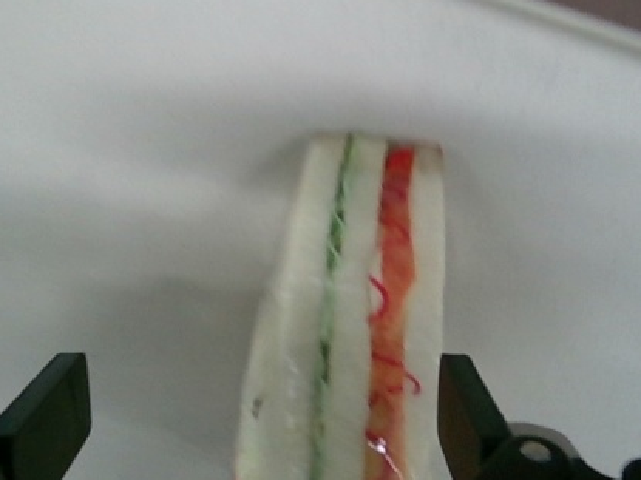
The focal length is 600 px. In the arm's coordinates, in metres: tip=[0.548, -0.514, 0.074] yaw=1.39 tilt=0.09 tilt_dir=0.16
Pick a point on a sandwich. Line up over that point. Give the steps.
Sandwich: at (348, 334)
Going straight down, the gripper lands at: (269, 346)
Gap right in the picture ≈ 0.023 m
Gap up in the picture ≈ 0.004 m
Picture right, in the arm's axes = (cos(yaw), sin(yaw)) = (cos(1.39), sin(1.39)) = (0.180, 0.984)
Picture up, in the arm's axes = (-sin(yaw), cos(yaw)) = (-0.984, 0.180)
Move = gap right · picture right + gap up · picture up = 0.023 · (0.180, 0.984) + 0.004 · (-0.984, 0.180) = (0.000, 0.023) m
Goal = tip + move = (0.548, -0.514) + (0.000, 0.023) = (0.548, -0.491) m
Distance to move = √(0.000² + 0.023²) = 0.023 m
Lined up already (within 0.02 m)? 0.023 ≥ 0.02, so no
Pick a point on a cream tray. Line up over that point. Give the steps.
Cream tray: at (93, 71)
Going straight down, the gripper lands at: (269, 346)
Gap right in the picture ≈ -0.062 m
Gap up in the picture ≈ 0.074 m
Picture right, in the arm's axes = (cos(yaw), sin(yaw)) = (cos(1.39), sin(1.39)) = (0.180, 0.984)
Picture up, in the arm's axes = (-sin(yaw), cos(yaw)) = (-0.984, 0.180)
Move = gap right · picture right + gap up · picture up = -0.062 · (0.180, 0.984) + 0.074 · (-0.984, 0.180) = (-0.084, -0.048) m
Goal = tip + move = (0.548, -0.514) + (-0.084, -0.048) = (0.464, -0.562) m
Distance to move = √((-0.084)² + (-0.048)²) = 0.097 m
Lined up already (within 0.02 m)? 0.097 ≥ 0.02, so no
